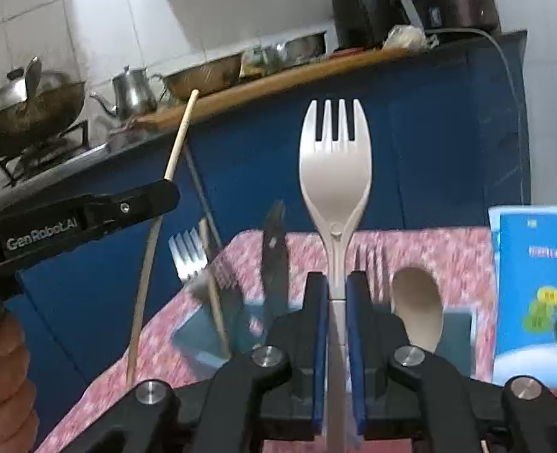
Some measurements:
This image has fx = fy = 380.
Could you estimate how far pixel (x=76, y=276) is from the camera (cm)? About 61.4 centimeters.
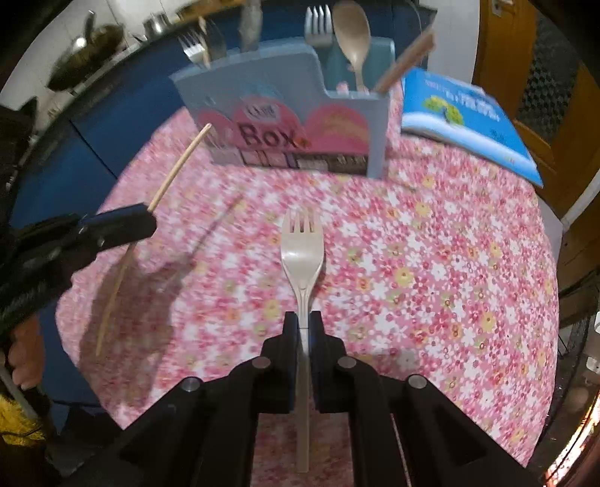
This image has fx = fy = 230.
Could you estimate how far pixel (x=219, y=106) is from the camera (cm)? About 15.6 centimeters.
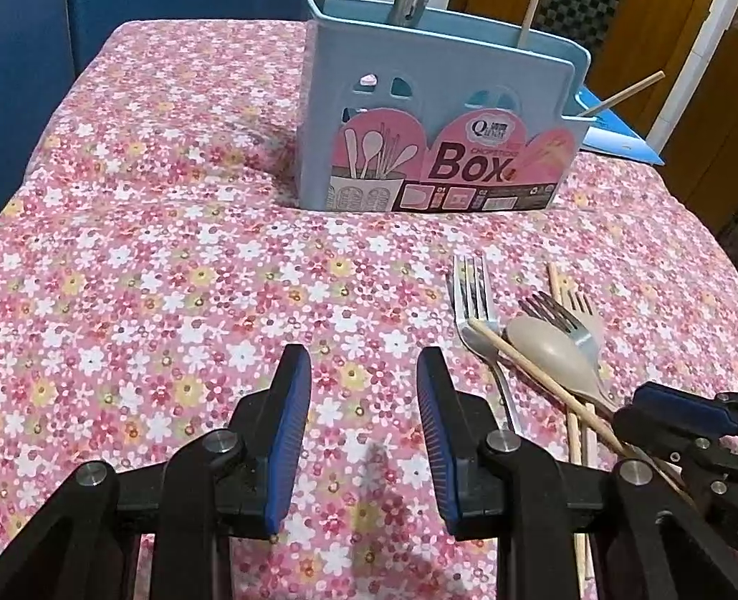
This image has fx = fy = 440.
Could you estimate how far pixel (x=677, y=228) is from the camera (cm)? About 32.4 centimeters.
